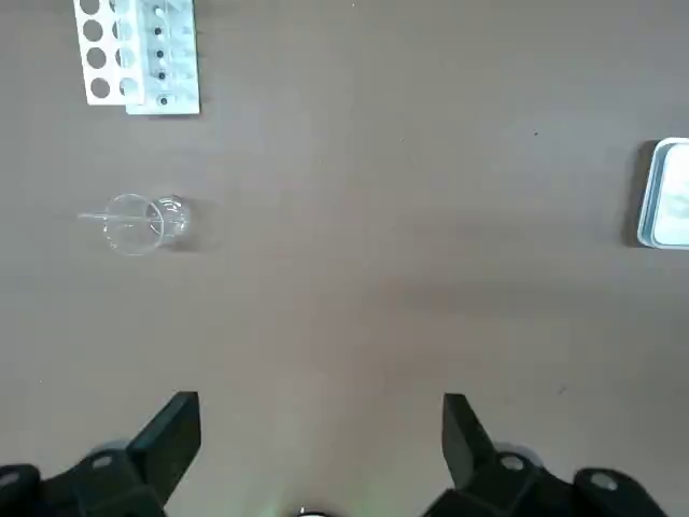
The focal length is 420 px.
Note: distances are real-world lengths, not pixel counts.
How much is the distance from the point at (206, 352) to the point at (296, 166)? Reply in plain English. I get 32.3 cm.
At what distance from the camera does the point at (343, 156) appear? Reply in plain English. Around 58.9 cm.
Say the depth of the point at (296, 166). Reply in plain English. Approximately 59.4 cm.
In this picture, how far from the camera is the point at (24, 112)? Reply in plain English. About 58.7 cm.
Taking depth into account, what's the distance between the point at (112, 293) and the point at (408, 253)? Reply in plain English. It's about 45.7 cm.
